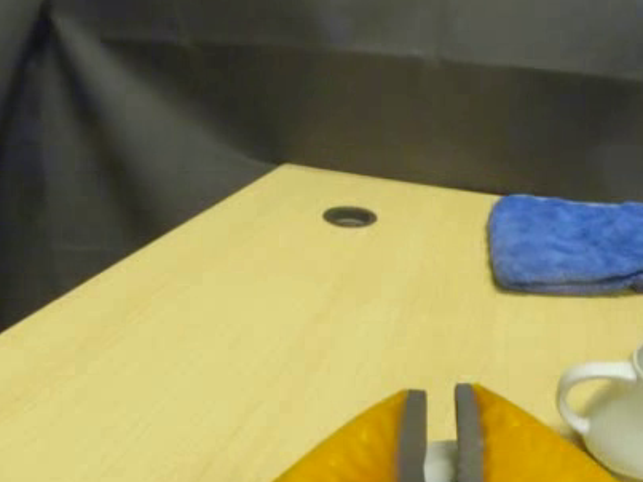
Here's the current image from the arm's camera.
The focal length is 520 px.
- Find a wooden table and give the pixel.
- (241, 366)
